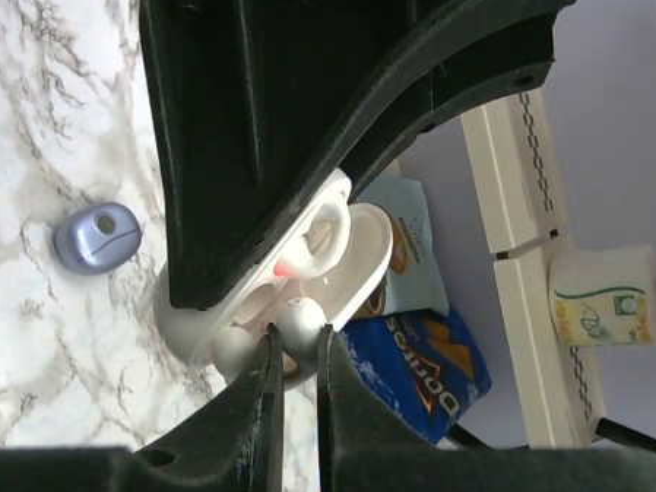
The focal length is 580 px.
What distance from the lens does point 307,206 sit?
0.14 m

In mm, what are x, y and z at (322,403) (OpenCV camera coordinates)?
(-1, 27, 96)

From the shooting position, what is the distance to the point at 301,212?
14.4cm

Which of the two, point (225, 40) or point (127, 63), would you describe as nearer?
point (225, 40)

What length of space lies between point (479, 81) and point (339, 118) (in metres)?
0.06

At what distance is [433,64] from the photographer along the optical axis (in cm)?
13.8

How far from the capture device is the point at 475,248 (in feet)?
2.60

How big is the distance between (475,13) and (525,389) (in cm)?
44.0

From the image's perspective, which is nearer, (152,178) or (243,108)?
(243,108)

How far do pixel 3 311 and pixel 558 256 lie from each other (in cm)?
51.8

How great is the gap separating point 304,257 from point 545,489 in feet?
0.40

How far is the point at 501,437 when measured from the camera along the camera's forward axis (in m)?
0.80

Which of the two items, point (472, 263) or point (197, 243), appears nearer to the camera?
point (197, 243)

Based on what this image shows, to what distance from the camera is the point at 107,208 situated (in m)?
0.41

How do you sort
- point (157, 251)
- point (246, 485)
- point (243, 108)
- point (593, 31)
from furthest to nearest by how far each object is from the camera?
point (593, 31), point (157, 251), point (243, 108), point (246, 485)

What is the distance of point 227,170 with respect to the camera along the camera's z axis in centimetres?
14.1

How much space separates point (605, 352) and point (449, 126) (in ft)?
1.19

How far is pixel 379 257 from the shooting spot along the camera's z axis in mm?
156

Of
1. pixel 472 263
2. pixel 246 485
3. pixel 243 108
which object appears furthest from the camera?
pixel 472 263

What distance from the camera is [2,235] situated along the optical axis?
37.4 cm

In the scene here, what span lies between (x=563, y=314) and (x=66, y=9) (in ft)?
1.72

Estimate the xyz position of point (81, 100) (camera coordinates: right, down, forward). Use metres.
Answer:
(-0.190, -0.112, 0.443)

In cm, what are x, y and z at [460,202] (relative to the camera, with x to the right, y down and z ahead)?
(18.4, -6.0, 79.8)
